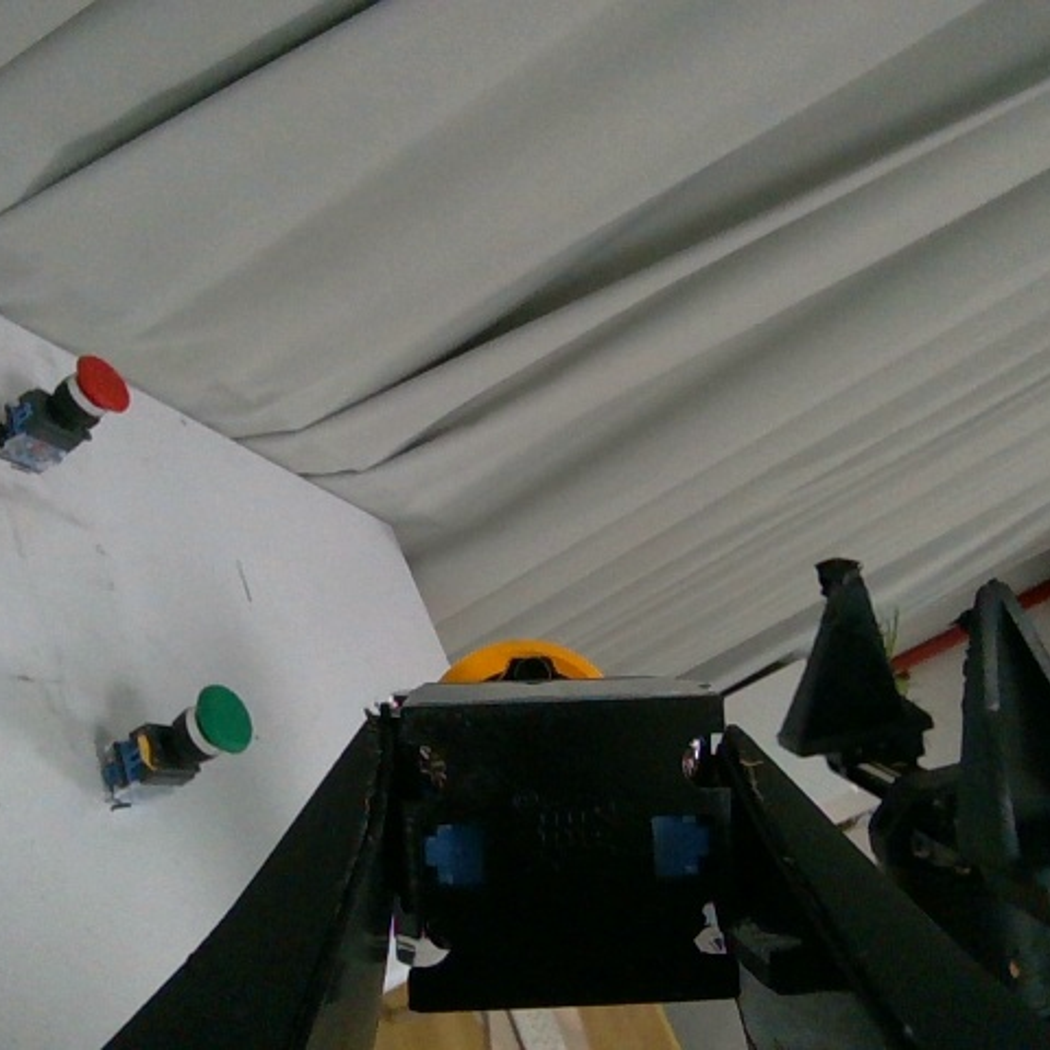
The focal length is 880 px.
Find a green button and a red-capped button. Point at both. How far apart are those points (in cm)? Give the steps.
Green button: pixel (224, 720), depth ~ 45.8 cm
Red-capped button: pixel (101, 383), depth ~ 50.5 cm
Gap in the image plane ~ 20.4 cm
Depth gap = 50.5 - 45.8 = 4.7 cm
Total distance = sqrt(gap in the image plane**2 + depth gap**2) = sqrt(20.4**2 + 4.7**2) = 20.9 cm
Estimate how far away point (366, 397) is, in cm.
80.1
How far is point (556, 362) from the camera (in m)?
0.855
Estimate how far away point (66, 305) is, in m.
0.580
